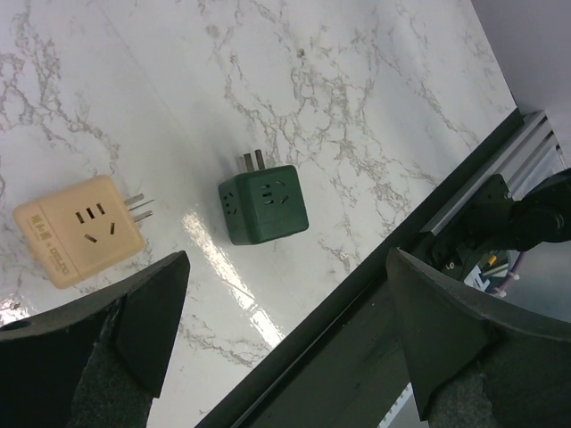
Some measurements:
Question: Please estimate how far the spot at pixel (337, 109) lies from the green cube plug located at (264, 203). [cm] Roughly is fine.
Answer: 18 centimeters.

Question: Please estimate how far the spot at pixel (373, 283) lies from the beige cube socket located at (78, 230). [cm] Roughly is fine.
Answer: 30 centimeters.

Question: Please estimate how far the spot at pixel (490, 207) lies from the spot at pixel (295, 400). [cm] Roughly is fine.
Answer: 34 centimeters.

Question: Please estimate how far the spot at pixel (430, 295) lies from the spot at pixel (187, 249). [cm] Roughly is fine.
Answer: 24 centimeters.

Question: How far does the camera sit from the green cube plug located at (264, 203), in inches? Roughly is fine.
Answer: 11 inches.

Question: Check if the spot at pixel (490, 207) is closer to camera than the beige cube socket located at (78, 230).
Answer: No.

